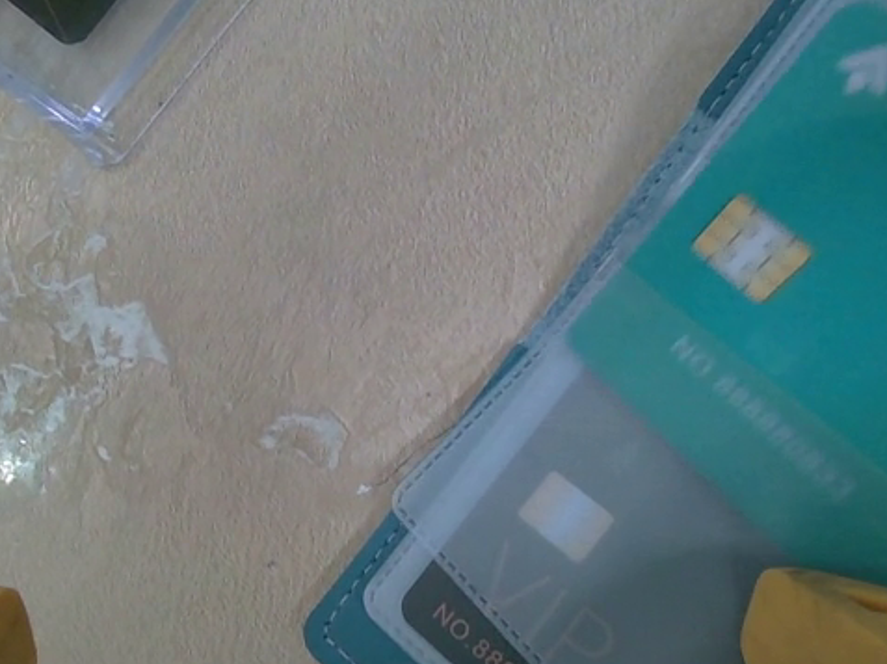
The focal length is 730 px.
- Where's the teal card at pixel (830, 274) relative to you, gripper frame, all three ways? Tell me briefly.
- Travel 2.2 in to the right, 1.6 in up and 0.6 in forward.
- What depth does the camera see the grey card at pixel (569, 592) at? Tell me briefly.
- It's about 4.0 in away.
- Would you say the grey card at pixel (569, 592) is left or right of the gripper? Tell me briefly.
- Should be right.
